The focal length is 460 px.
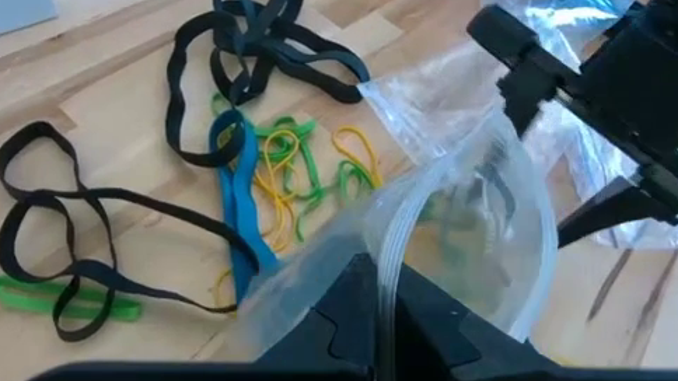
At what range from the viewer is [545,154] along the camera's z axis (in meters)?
0.411

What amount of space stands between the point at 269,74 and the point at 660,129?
27.9 cm

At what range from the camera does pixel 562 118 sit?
423 mm

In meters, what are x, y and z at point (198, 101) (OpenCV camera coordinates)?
(-0.112, -0.071, 0.356)

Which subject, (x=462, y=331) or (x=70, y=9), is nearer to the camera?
(x=462, y=331)

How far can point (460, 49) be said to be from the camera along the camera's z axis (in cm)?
47.9

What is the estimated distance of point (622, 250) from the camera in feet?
1.243

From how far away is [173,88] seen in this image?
13.52 inches

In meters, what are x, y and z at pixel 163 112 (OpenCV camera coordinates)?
(-0.135, -0.060, 0.343)

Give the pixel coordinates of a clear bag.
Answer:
(455, 243)

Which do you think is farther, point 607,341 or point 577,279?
point 577,279

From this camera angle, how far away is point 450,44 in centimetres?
48.0

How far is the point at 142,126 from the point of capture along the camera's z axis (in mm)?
331

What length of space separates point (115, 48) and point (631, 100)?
1.193 feet

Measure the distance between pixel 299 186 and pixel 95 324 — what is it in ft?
0.519

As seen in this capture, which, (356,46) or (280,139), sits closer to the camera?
(280,139)

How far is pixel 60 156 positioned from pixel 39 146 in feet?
0.054

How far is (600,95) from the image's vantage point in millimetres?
235
